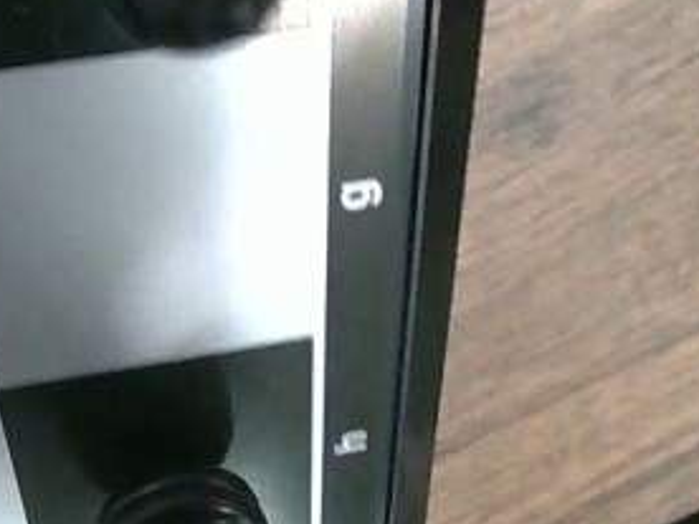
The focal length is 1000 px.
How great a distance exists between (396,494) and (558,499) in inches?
1.82

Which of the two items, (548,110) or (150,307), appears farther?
(548,110)

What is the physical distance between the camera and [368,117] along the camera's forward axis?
0.285 feet

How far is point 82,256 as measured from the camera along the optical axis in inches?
3.37

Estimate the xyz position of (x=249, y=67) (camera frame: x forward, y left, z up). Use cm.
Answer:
(8.1, 0.8, 1.6)

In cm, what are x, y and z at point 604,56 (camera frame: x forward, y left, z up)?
(11.2, -2.7, 2.2)

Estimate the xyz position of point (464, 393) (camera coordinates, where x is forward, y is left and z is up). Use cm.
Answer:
(13.5, -1.5, -1.8)

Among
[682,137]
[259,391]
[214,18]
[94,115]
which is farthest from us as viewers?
[682,137]

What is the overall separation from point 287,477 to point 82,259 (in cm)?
3.8

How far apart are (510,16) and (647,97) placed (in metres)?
0.021

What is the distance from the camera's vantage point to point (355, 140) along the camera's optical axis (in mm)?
88

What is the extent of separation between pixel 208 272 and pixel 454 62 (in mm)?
29

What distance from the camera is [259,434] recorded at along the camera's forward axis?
0.344 feet

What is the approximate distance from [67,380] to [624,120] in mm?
68

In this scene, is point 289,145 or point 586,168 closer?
point 289,145

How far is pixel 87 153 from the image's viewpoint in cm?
8.0

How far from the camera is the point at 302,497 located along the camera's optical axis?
0.112m

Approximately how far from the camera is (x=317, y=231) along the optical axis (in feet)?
0.303

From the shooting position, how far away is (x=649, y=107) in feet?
0.385

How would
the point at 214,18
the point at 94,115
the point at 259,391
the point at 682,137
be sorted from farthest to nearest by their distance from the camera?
the point at 682,137, the point at 259,391, the point at 94,115, the point at 214,18

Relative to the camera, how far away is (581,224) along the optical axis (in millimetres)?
124

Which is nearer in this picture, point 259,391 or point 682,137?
point 259,391
